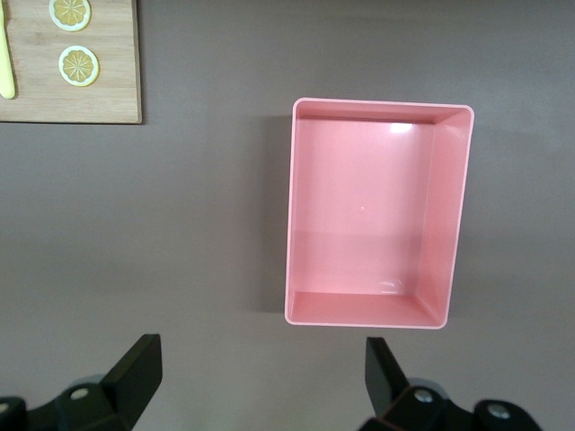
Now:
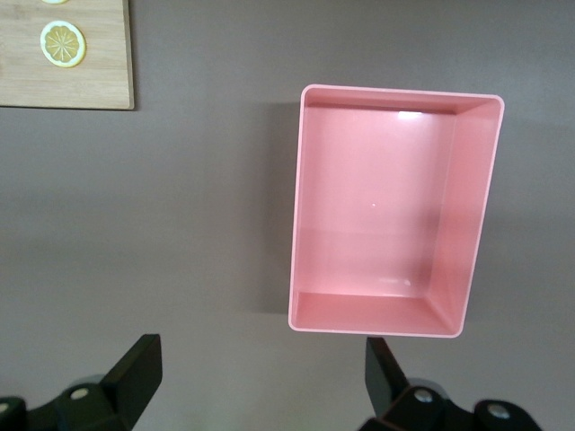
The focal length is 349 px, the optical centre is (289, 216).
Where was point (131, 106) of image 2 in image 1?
[139, 120]
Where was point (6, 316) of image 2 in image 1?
[18, 319]
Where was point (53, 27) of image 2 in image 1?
[70, 51]
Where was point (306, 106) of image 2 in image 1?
[298, 118]
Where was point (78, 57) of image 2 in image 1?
[92, 78]
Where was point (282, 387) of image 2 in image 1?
[280, 385]
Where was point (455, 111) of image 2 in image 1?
[434, 121]
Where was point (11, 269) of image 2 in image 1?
[24, 274]
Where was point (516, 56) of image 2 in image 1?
[486, 71]
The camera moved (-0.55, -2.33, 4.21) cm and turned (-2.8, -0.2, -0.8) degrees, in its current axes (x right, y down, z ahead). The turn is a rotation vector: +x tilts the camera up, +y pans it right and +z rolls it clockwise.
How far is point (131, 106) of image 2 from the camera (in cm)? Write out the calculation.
In image 1: (139, 120)
Lens distortion: small
With the camera's turn undone = (139, 120) rotated by (2.8, 0.2, 0.8) degrees = (140, 99)
Shift in x = 140 - 131 = 9 px, too small to triangulate
Depth by eye ≈ 49.8 cm
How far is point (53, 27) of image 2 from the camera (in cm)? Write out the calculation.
In image 1: (70, 51)
Lens distortion: small
With the camera's turn undone = (70, 51) rotated by (2.8, 0.2, 0.8) degrees = (69, 27)
Shift in x = 69 - 53 = 16 px
Pixels from centre = 69 - 289 = -220 px
Depth = (focal length × move right - pixels from centre × move ahead) / shift = (349 × (-0.55) - (-220) × 4.21) / 16 = (-191.95 - (-926.2)) / 16 = 734.25 / 16 = 45.9 cm
